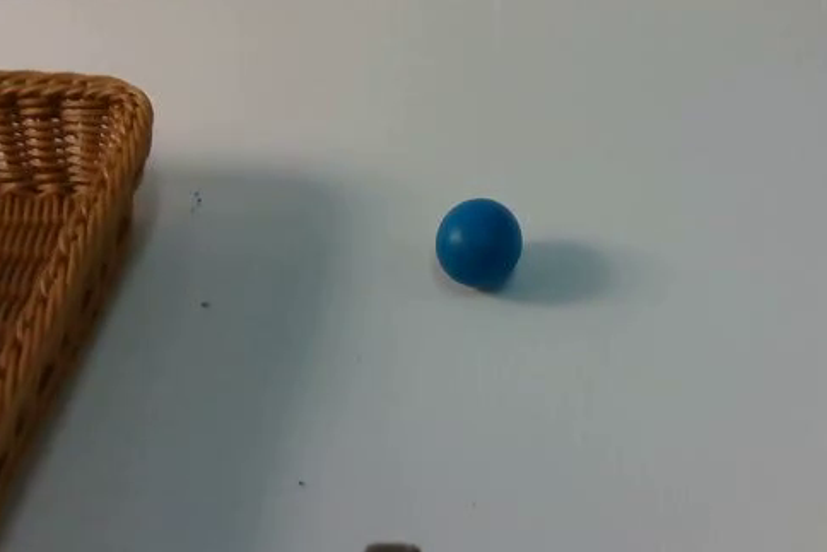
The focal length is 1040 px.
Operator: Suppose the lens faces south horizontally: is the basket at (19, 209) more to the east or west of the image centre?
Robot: east
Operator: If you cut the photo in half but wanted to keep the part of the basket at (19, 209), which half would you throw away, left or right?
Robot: right
